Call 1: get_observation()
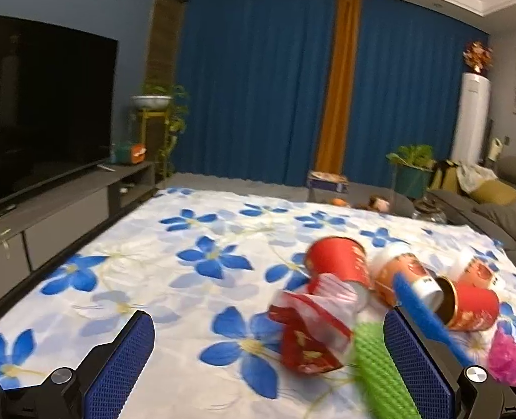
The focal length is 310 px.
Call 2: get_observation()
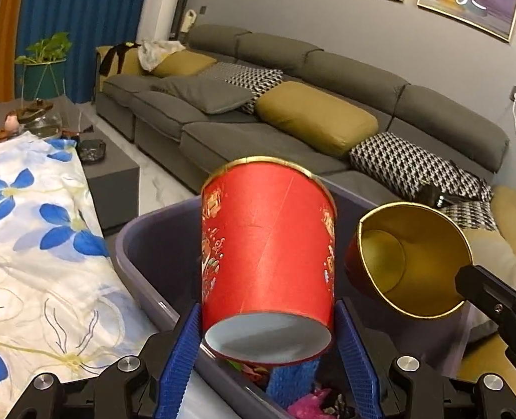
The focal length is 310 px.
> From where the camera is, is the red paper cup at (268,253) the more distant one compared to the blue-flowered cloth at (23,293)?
no
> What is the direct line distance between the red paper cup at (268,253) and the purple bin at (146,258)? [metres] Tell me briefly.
Straight line: 0.15 meters.
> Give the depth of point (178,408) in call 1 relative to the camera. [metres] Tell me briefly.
About 0.18 meters from the camera.
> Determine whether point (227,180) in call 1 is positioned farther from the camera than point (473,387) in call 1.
yes
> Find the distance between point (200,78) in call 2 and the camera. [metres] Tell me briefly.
Point (200,78) in call 2 sits about 1.77 meters away.
